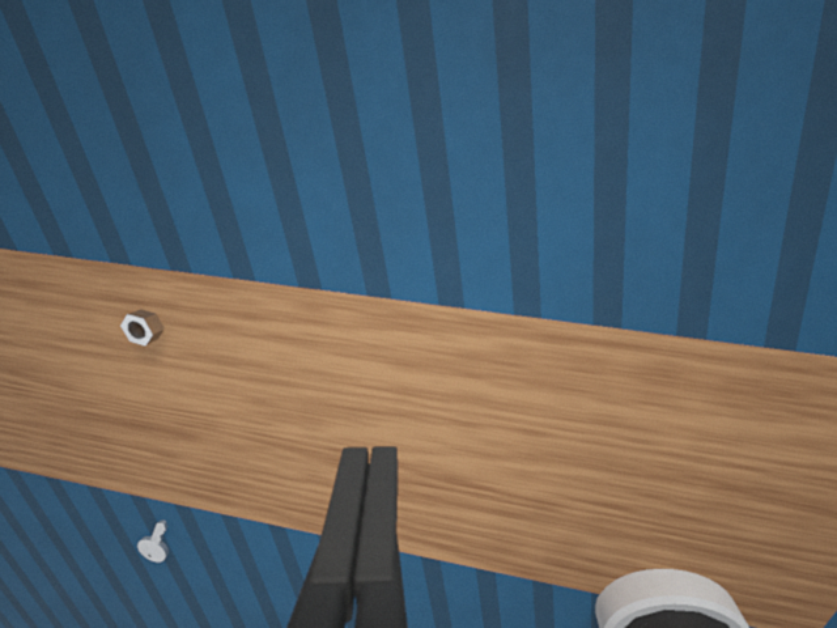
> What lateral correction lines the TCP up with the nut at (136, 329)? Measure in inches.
left by 6.6
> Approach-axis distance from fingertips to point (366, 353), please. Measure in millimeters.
128
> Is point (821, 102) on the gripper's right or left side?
right
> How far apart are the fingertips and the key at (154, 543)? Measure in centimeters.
35.6
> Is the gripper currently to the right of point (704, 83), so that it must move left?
nope
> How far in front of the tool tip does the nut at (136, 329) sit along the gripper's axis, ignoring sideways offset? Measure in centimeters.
15.3
